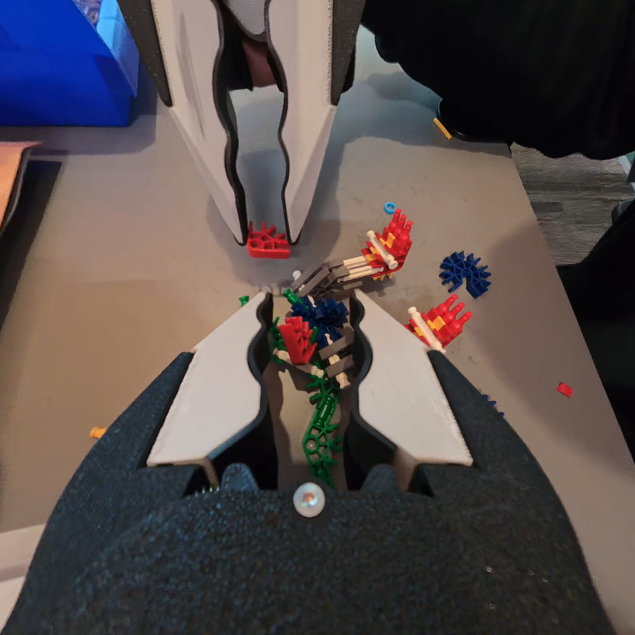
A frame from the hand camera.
From the viewpoint of this photo, the point at [424, 99] is 279 mm away.
From the viewpoint of this photo, the blue box at [48, 63] is 175 mm away.
From the viewpoint of this photo, the loose blue snowflake connector at [465, 273] is 210 mm away.
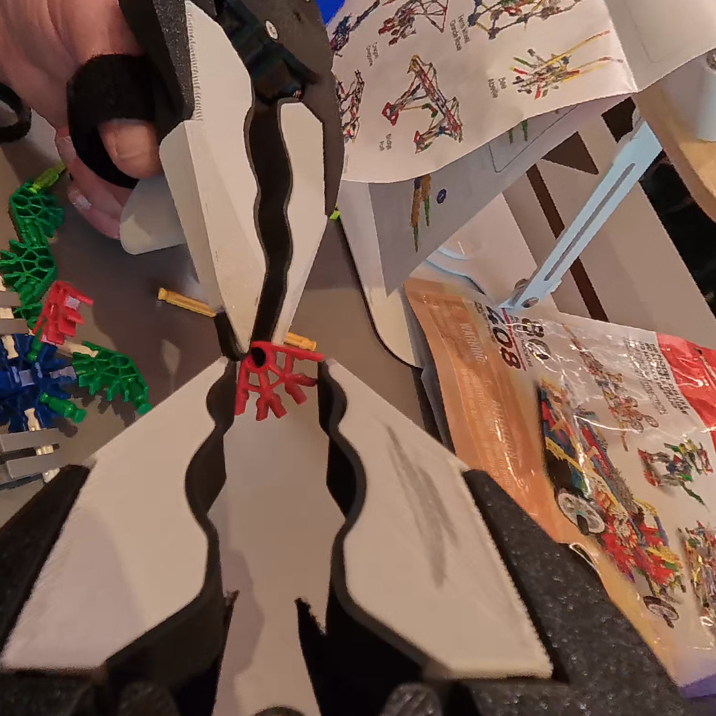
From the viewpoint of this photo, the point at [314, 334] is 294 mm away.
From the viewpoint of this photo, the point at [33, 459] is 168 mm away.
From the viewpoint of this photo, the point at [29, 617] is 58 mm away.
